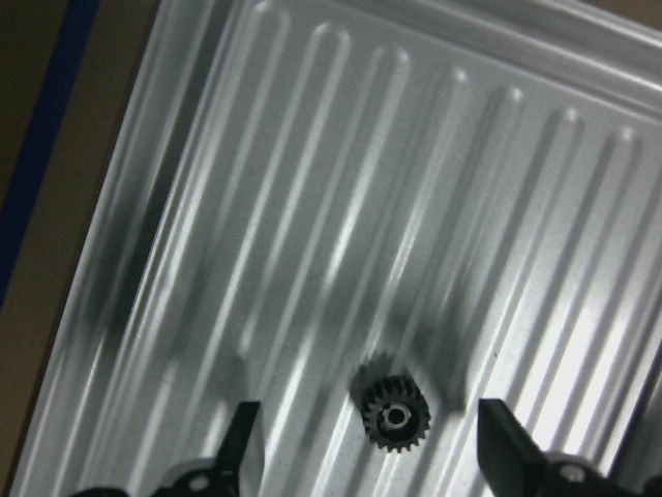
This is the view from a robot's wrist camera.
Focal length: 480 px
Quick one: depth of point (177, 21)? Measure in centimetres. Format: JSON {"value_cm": 15.3}
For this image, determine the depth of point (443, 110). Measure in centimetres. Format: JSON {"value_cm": 15.7}
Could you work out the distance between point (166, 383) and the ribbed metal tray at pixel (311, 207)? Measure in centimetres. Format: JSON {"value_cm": 7.7}
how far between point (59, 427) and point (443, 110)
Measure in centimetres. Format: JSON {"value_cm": 16.7}
